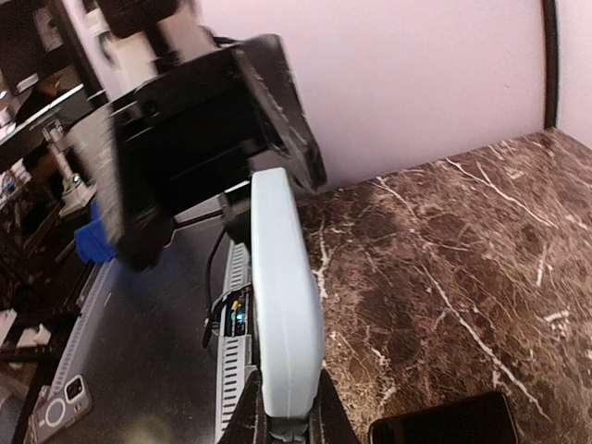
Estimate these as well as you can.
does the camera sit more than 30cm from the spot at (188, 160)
no
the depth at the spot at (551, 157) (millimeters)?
It's about 502mm away.
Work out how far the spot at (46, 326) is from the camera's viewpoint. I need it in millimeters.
It's 566mm away.
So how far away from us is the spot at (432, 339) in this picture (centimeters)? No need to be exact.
The camera is 34cm from the spot at (432, 339).
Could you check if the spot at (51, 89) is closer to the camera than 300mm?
no
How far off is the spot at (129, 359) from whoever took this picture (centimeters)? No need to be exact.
Somewhere near 44cm.
